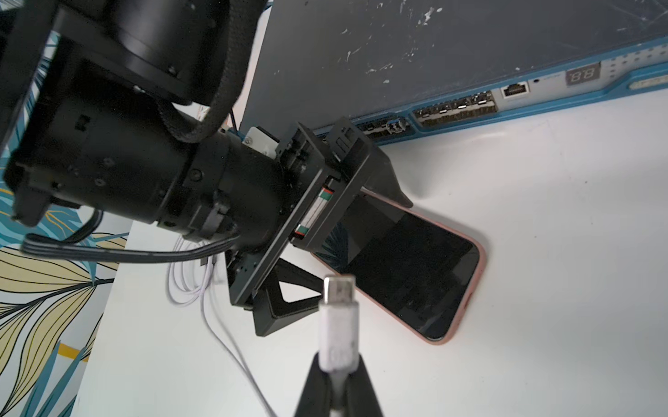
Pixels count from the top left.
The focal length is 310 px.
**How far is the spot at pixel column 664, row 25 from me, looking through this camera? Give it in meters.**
Close to 0.152 m.

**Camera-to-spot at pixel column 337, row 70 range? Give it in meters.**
Approximately 0.304 m.

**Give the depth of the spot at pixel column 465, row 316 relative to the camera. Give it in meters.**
About 0.212 m.

